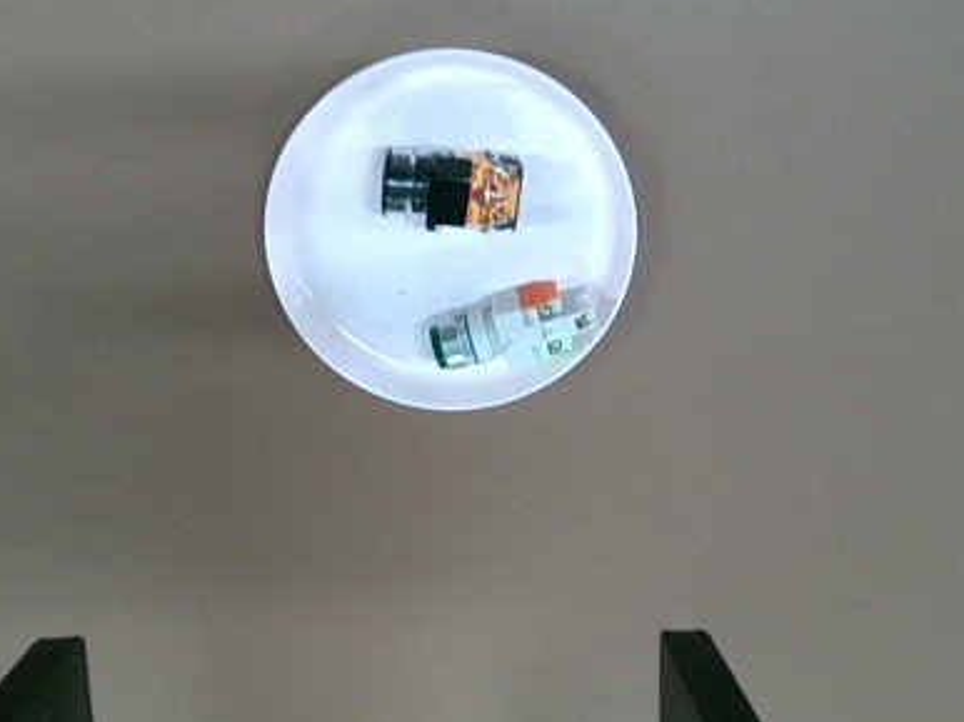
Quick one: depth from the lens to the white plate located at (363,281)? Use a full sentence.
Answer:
The white plate located at (363,281) has a depth from the camera of 0.504 metres.
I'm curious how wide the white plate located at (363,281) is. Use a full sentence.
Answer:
The estimated width of the white plate located at (363,281) is 0.186 metres.
